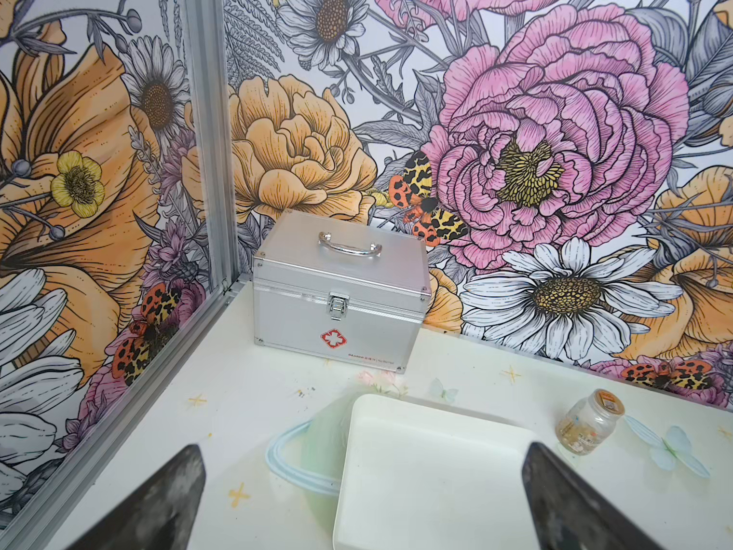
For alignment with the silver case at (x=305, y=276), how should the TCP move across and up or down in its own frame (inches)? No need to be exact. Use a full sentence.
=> The in-plane displacement from the gripper axis to the silver case at (x=305, y=276) amounts to 3 inches left and 4 inches down.
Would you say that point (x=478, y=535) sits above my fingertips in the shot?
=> No.
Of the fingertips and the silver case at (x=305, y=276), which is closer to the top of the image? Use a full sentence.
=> The silver case at (x=305, y=276) is nearer the top of the image than the fingertips.
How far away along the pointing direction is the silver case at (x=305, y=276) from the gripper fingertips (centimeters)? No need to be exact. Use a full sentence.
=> Depth-wise, along the approach, the silver case at (x=305, y=276) lies in front of the fingers by 34 centimeters.
